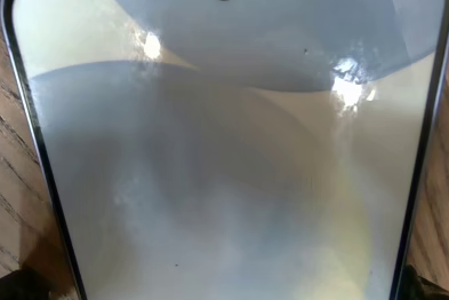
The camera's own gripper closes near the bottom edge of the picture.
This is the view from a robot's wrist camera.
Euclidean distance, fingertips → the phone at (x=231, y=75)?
5.6 centimeters.

